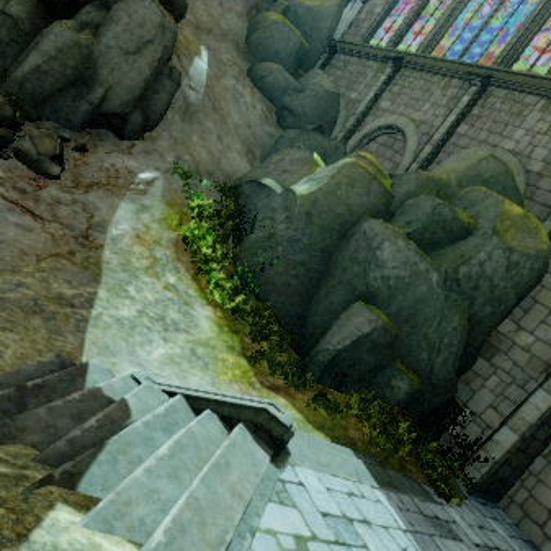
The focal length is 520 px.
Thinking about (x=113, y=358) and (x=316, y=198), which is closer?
(x=113, y=358)

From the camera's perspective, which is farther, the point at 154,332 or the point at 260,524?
the point at 154,332

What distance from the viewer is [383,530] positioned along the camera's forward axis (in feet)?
24.0

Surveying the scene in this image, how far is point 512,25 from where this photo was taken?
31.0 m

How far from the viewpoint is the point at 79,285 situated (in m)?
10.3

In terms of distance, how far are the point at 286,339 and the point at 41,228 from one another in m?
6.28

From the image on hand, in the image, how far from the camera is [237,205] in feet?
53.0

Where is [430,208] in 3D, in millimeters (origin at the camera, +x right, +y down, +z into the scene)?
(3916, -1682, 13185)

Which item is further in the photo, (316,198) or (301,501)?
(316,198)

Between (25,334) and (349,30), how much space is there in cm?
2444

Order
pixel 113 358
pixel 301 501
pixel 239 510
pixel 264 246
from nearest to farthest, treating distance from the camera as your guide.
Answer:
pixel 239 510, pixel 301 501, pixel 113 358, pixel 264 246

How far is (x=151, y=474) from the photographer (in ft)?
17.0

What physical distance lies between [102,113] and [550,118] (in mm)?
13376

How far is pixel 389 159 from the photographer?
20.6 meters

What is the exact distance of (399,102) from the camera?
21355mm

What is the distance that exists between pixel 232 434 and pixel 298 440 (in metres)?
1.75

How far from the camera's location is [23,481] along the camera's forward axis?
14.4ft

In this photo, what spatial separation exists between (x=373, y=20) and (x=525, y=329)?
18.5 meters

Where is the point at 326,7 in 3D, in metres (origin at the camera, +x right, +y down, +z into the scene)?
(2.45, -12.89, 25.24)

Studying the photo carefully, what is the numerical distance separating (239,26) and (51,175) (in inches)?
561

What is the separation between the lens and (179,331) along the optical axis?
10.9 meters

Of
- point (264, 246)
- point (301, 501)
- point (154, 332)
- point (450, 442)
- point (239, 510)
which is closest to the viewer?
point (239, 510)

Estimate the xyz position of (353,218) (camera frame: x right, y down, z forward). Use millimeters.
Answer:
(2181, -1579, 14511)
